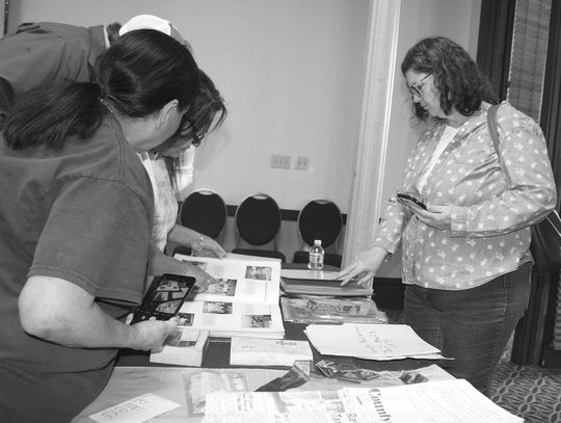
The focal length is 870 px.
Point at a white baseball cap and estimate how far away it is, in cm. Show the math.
Pixel: (154, 25)
Endpoints: (127, 21), (190, 46)
Size in the image = sqrt((190 - 127)^2 + (46 - 21)^2) = 68 px
Real size: about 18.2 cm
Distance from the camera = focal length * real size / size in the image = 870 * 18.2 / 68 = 232.9 cm
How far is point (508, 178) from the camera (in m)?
2.33
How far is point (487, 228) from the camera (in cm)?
229.1
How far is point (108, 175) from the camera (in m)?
1.55
